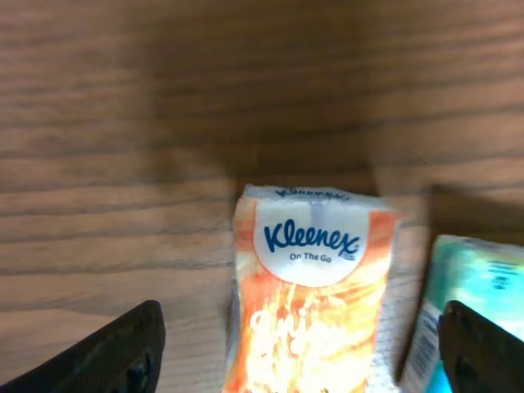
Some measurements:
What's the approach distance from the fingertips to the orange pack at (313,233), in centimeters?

2.1 cm.

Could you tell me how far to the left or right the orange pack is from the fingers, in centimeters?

Right by 0.6 cm.

